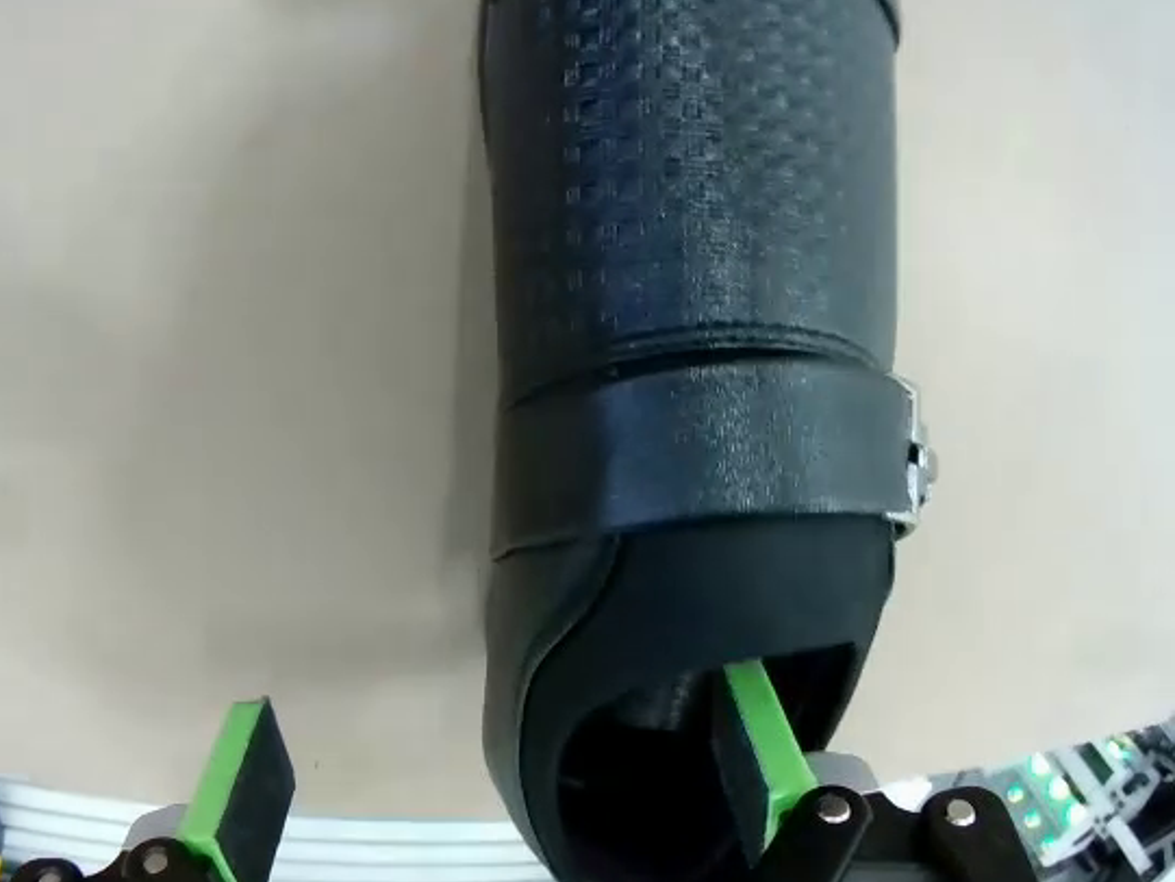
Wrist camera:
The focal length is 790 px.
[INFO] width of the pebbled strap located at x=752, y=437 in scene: 2 cm
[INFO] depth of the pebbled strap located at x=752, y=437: 10 cm
